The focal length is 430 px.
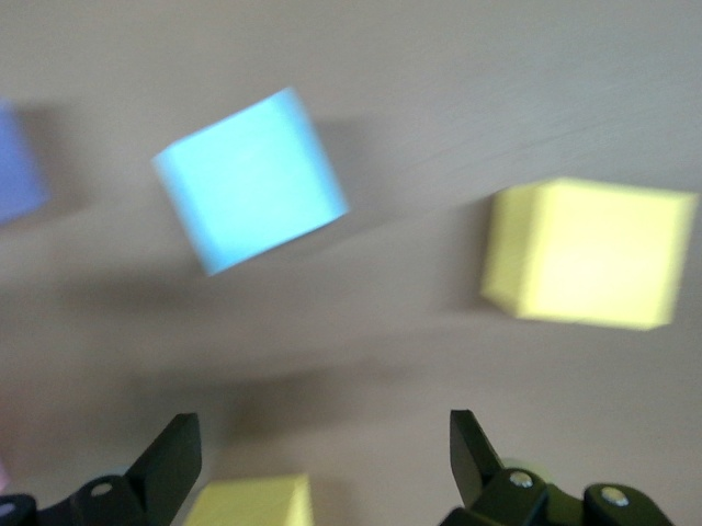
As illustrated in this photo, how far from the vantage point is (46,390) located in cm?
25.9

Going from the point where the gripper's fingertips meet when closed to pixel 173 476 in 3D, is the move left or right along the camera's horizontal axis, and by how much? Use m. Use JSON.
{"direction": "left", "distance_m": 0.043}

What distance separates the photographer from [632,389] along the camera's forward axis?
0.254 m

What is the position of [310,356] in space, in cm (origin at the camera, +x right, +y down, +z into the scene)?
(-2.5, 5.5, 25.4)

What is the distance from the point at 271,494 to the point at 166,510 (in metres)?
0.138

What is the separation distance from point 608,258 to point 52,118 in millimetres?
302

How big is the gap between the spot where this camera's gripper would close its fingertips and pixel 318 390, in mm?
94

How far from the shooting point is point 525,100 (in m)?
0.236

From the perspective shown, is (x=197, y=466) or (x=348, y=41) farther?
(x=348, y=41)

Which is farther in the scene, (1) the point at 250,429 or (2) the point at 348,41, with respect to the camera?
(1) the point at 250,429

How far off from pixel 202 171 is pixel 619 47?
0.232 m

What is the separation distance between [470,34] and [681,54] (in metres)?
0.117

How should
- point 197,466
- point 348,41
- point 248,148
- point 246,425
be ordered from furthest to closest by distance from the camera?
point 246,425, point 348,41, point 248,148, point 197,466

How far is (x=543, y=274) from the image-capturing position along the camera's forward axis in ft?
0.624

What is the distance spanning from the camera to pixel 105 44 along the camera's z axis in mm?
236

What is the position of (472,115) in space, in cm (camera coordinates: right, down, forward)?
(6.7, -8.4, 23.8)

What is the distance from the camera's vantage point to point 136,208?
9.67 inches

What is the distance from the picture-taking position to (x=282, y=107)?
0.597 ft

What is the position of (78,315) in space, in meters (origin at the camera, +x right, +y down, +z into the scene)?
(-0.165, 0.030, 0.253)

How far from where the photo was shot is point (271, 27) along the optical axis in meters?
0.234

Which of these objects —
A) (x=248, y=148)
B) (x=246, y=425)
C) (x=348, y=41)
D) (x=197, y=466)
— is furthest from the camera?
(x=246, y=425)

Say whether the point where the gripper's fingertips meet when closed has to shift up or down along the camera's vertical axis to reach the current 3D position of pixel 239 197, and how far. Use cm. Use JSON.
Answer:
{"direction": "up", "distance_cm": 8.9}

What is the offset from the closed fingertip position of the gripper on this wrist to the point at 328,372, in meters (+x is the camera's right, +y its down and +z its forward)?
(-0.004, 0.005, 0.091)

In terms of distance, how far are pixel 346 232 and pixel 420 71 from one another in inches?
3.90

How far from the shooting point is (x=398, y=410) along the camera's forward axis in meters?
0.257

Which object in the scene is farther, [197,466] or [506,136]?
[506,136]

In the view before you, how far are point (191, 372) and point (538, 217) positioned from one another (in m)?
0.211
